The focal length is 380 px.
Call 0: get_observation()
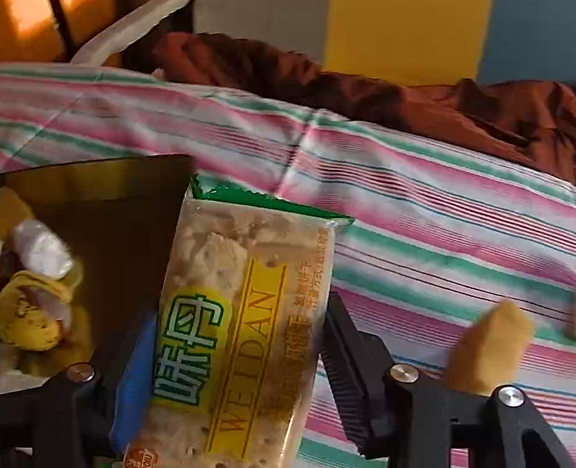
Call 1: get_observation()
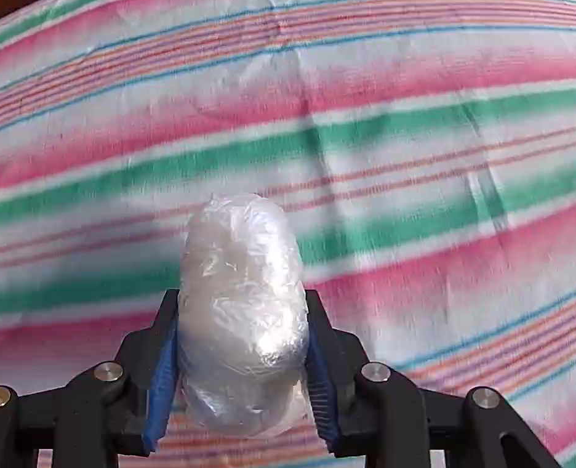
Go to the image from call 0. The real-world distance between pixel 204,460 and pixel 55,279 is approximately 25.6 cm.
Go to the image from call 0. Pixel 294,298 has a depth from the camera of 10.7 cm.
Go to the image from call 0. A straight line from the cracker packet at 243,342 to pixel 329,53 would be 91.0 cm long.
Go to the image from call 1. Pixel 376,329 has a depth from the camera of 14.0 cm.
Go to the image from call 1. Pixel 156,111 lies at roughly 16.2 cm from the camera.
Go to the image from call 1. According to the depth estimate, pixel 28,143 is 15.8 cm from the camera.
